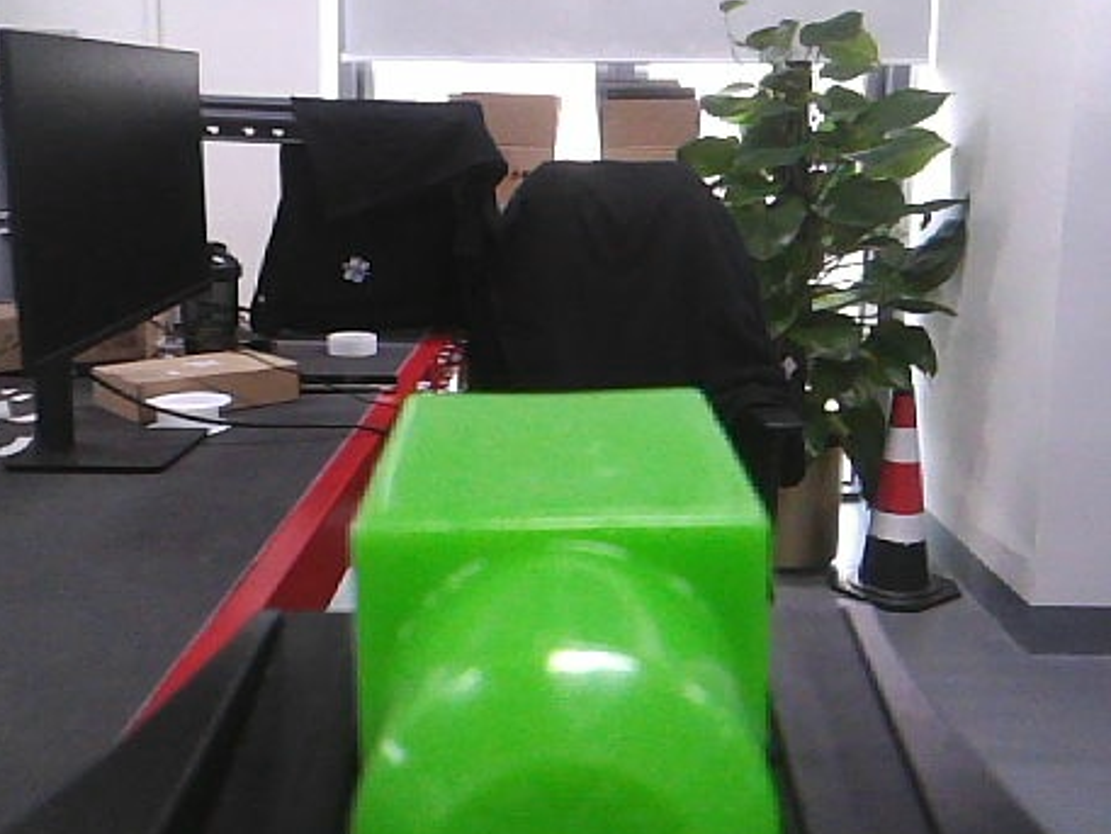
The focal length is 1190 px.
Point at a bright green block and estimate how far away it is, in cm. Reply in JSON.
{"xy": [565, 818], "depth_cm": 7.5}
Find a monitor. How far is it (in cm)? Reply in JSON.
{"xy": [100, 117], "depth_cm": 125.6}
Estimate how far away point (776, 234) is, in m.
2.720
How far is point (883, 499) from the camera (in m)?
2.857
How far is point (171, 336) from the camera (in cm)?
179.5
